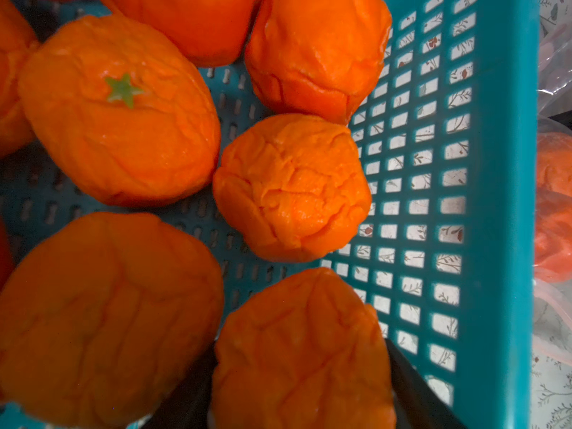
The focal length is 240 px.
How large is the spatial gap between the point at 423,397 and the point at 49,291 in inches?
4.21

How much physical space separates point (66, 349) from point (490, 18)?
17.9cm

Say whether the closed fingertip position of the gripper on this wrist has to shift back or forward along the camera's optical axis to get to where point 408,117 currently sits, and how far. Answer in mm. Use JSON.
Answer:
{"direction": "forward", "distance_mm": 21}

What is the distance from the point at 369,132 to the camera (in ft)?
0.451

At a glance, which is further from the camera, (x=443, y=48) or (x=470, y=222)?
(x=443, y=48)

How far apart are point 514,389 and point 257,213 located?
0.097 m

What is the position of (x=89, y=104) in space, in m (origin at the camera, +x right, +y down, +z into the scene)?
(-0.061, -0.032, 0.079)

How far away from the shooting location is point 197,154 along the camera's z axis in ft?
0.311

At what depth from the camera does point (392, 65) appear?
0.430 feet

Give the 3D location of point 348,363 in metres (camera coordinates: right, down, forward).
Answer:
(0.018, 0.040, 0.068)

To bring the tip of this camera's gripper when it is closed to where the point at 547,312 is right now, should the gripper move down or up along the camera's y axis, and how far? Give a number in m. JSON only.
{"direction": "down", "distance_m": 0.055}

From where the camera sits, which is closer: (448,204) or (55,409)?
(55,409)

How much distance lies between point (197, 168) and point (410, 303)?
10.1cm

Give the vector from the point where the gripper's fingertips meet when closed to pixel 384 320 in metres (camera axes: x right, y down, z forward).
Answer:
(0.039, -0.005, 0.013)

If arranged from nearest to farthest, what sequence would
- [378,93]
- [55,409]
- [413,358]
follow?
[55,409], [413,358], [378,93]

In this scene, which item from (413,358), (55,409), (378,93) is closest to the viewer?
(55,409)

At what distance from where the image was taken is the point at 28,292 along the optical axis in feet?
0.234

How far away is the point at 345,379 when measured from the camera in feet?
0.214

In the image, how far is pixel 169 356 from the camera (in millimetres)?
79

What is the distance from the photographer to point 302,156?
0.308ft

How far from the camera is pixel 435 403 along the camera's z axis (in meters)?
0.061

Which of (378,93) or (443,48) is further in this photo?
(378,93)

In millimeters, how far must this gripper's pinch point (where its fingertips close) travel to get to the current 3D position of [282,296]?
30

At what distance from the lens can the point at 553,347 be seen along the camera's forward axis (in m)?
0.256

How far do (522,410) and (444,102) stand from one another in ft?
0.350

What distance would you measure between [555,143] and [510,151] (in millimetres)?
204

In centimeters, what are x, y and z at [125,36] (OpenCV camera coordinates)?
(-5.4, -5.7, 8.6)
